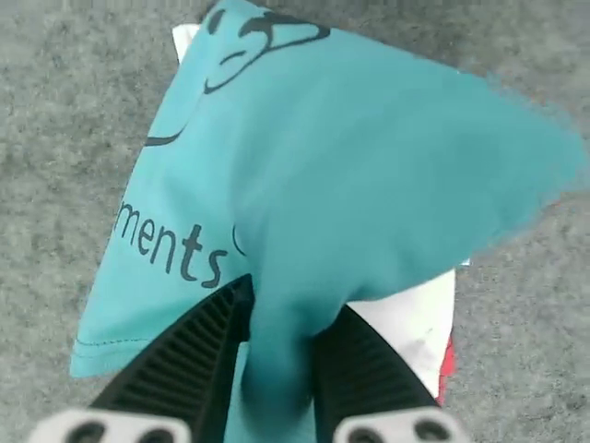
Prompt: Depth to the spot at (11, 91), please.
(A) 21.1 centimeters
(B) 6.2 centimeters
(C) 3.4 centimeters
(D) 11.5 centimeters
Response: A

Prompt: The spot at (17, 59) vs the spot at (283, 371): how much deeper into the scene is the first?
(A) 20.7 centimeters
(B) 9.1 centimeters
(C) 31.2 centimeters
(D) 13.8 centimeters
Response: B

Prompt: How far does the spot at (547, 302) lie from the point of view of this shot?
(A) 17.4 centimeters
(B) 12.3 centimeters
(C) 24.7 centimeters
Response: C

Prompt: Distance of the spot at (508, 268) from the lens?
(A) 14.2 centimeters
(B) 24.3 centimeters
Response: B

